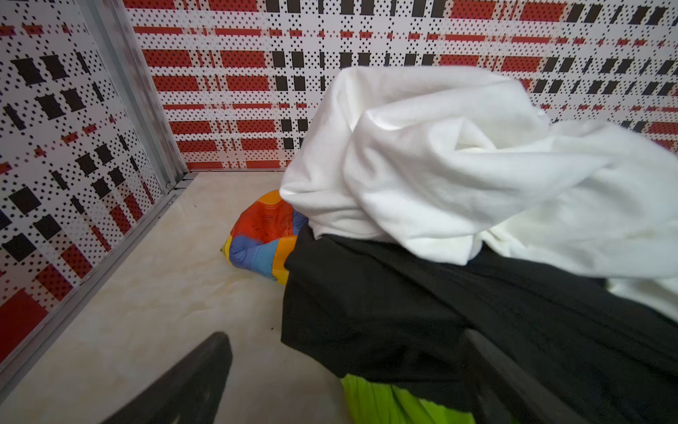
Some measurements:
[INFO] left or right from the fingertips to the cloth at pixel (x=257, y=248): left
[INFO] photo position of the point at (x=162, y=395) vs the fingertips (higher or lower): lower
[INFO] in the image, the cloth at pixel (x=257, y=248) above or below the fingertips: above
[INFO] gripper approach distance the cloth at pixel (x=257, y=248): 12.3cm
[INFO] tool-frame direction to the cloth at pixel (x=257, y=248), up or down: down
